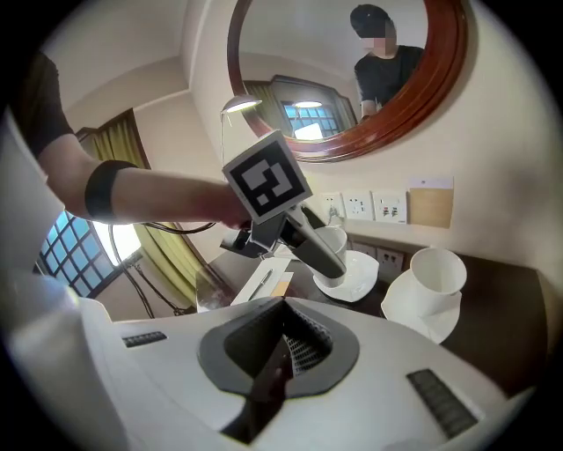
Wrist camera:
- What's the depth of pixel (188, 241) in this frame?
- 102.1 cm
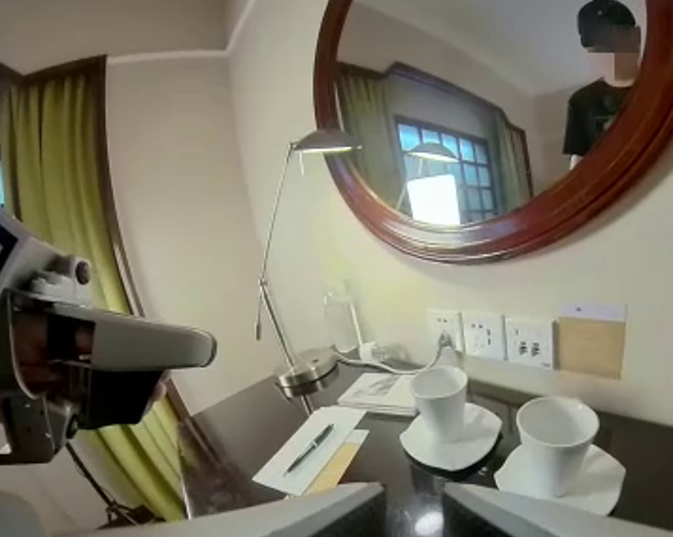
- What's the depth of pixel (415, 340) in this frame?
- 64.2 cm
